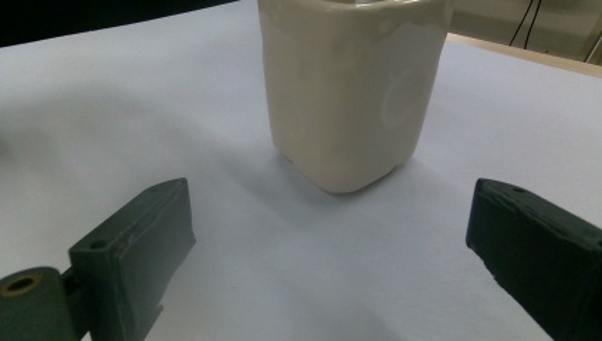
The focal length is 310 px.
How far is it from the point at column 447, row 188 over to the cup at column 354, row 85, in inches?
4.0 inches

Estimate depth: the point at column 318, row 23. (Unit: inches)
Around 5.0 inches.

Looking at this photo, what's the depth of the cup at column 354, row 85, in inches?
5.4 inches.

What's the z-distance of the point at column 132, row 273 from the camera, in inches?
I'd estimate 2.5 inches.

Distance of the point at column 168, row 158 from the lens, in inches?
Depth: 8.9 inches.

How far away from the viewer does the point at column 102, row 182 sit, in inches?
I'd estimate 8.2 inches.

